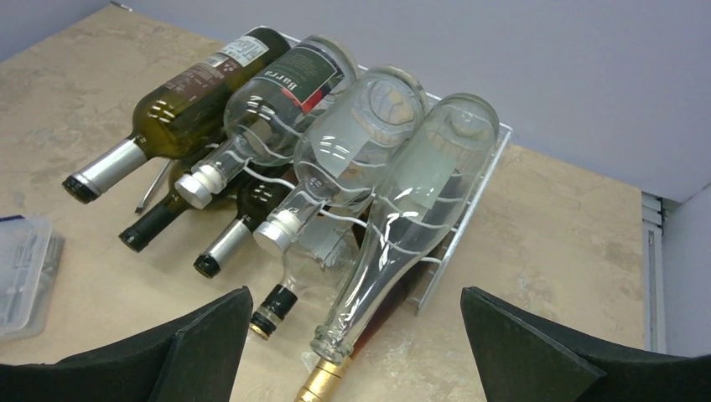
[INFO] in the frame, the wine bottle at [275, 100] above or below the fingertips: Above
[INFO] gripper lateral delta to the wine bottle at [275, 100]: Left: 8.1 cm
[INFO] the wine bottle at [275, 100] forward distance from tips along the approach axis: 25.7 cm
